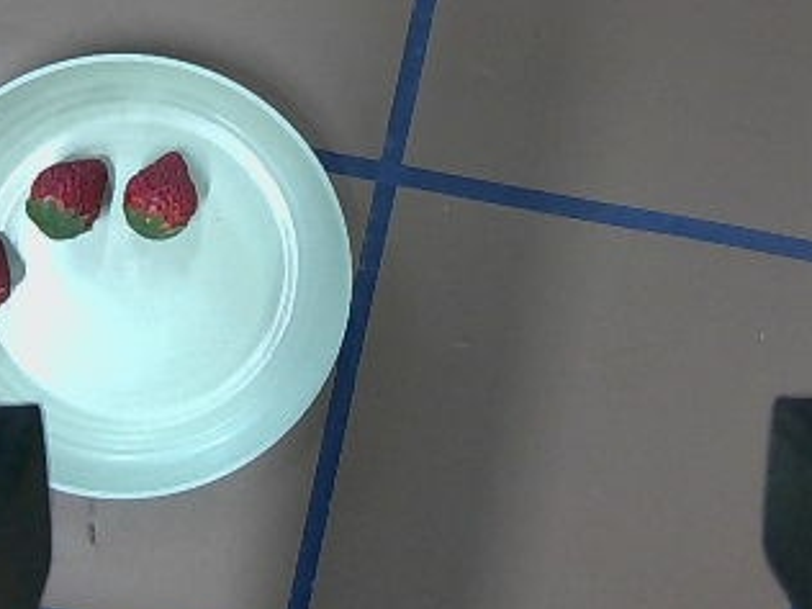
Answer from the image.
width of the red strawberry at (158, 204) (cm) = 3.1
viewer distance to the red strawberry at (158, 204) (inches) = 20.2
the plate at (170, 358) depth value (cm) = 54.8
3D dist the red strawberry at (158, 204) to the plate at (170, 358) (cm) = 8.0
